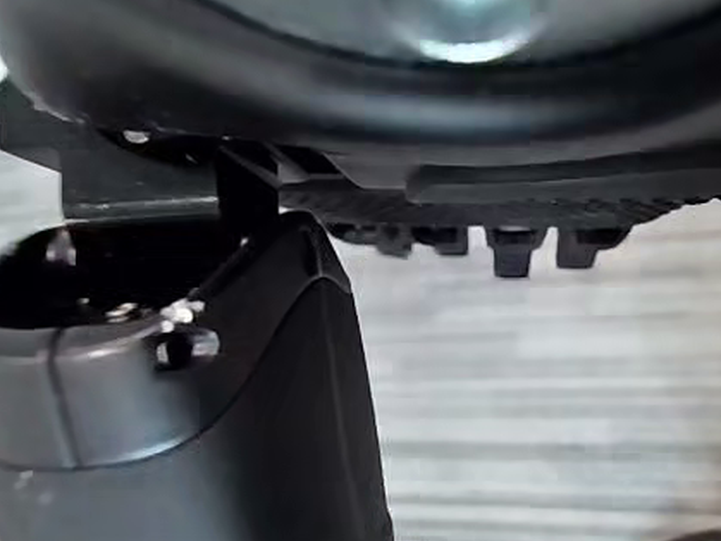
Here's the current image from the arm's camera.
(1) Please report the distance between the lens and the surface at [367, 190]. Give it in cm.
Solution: About 7.4cm from the camera.
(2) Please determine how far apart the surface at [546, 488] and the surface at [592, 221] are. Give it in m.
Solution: It's about 0.532m.
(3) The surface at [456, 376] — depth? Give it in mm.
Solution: It's 578mm away.
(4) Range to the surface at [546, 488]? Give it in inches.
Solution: Roughly 20.7in.
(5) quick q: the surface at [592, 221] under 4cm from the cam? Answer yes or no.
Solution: No
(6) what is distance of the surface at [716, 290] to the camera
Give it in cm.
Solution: Depth: 50.0cm.
